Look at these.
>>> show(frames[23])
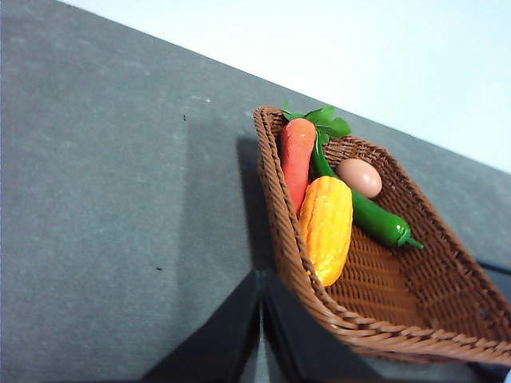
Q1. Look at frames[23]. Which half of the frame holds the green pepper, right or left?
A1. right

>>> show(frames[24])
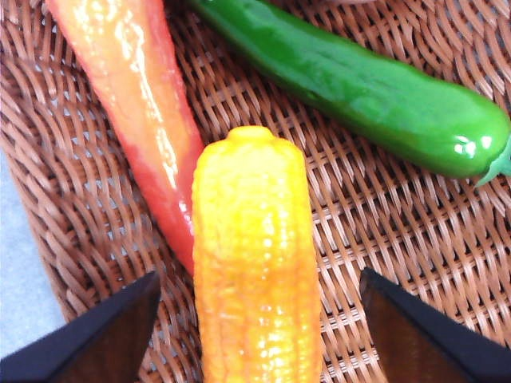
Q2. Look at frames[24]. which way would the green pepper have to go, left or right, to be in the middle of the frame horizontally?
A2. left

